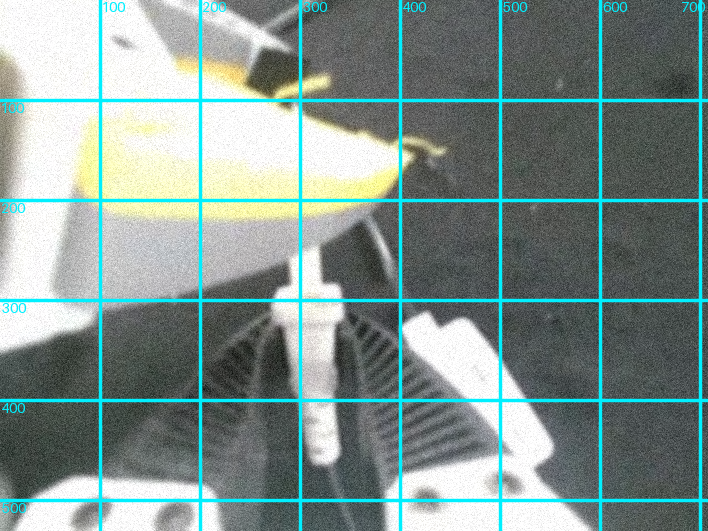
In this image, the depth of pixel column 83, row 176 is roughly 0.05 metres.
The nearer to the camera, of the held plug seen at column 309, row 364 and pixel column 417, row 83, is the held plug seen at column 309, row 364.
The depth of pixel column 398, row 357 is 0.11 metres.
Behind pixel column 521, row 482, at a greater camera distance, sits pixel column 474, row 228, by 0.12 metres.
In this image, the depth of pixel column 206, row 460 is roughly 0.08 metres.
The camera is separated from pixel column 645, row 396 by 0.18 metres.
